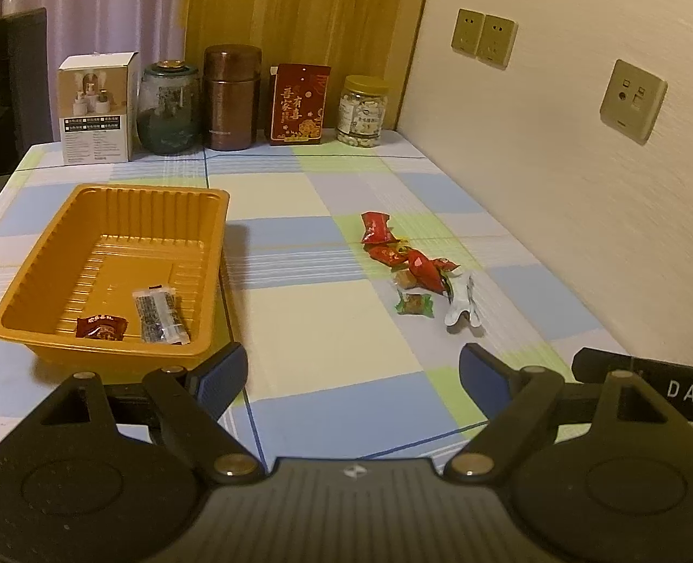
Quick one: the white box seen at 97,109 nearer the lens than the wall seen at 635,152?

Nope.

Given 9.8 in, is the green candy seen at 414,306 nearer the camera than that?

Nope.

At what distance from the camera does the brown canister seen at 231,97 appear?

Roughly 65.8 cm.

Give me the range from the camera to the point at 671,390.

Roughly 11.8 cm from the viewpoint.

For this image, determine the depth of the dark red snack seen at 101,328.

Somewhere near 34.1 cm.

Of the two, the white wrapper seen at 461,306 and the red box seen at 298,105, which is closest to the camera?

The white wrapper, by the look of it.

